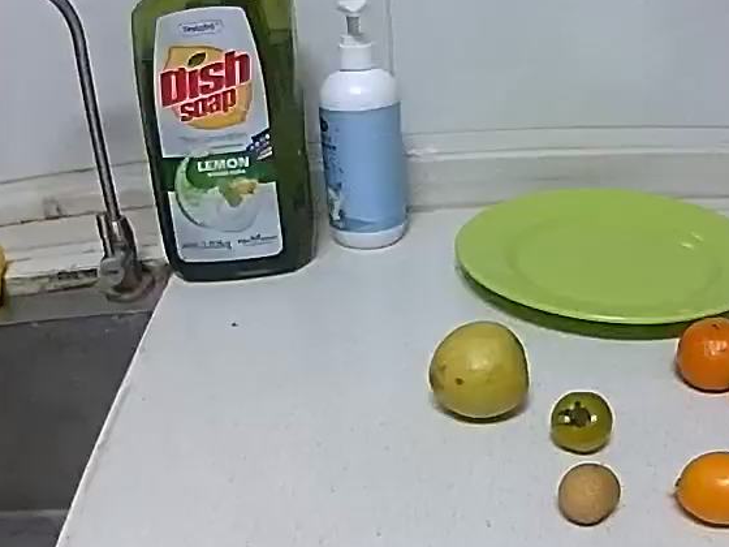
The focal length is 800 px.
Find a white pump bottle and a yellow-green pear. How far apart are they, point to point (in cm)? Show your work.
White pump bottle: pixel (363, 154), depth ≈ 56.2 cm
Yellow-green pear: pixel (477, 369), depth ≈ 38.9 cm
Gap across the image ≈ 16.7 cm
Depth gap = 56.2 − 38.9 = 17.3 cm
Total distance = √(gap across the image² + depth gap²) = √(16.7² + 17.3²) = 24.0 cm
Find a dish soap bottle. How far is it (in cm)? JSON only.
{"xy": [227, 128], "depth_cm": 50.7}
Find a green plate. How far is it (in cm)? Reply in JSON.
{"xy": [611, 258], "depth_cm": 56.5}
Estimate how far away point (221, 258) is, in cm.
55.8
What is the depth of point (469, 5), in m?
0.598
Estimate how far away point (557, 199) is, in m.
0.629
